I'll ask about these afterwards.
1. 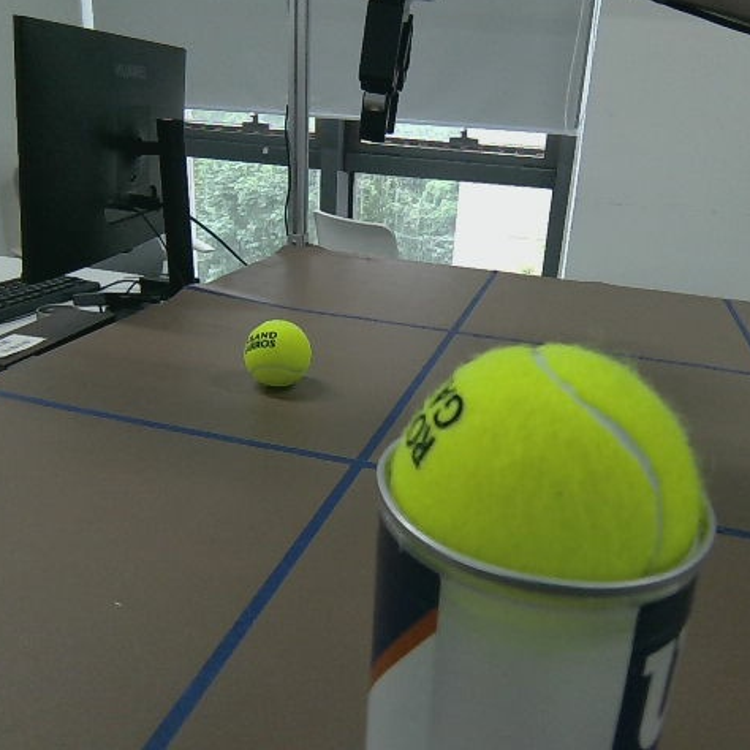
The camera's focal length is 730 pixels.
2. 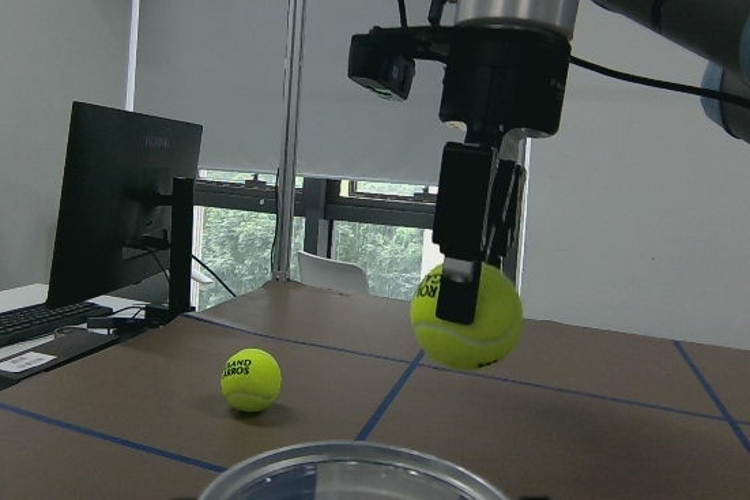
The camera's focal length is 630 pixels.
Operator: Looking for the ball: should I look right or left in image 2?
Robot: left
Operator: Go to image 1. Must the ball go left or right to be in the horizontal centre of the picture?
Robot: left
